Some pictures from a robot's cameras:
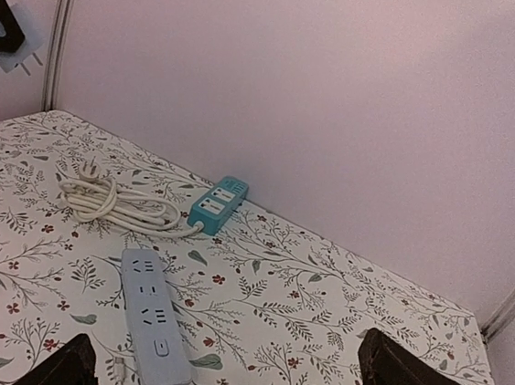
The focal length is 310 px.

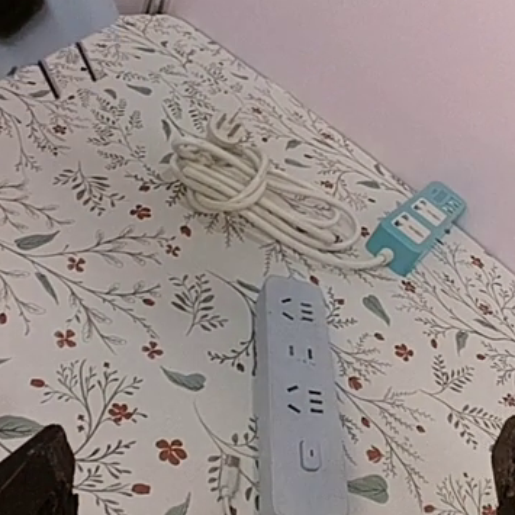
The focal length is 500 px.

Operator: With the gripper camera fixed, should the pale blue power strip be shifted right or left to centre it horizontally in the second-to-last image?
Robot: Right
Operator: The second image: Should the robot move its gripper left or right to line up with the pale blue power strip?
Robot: Right
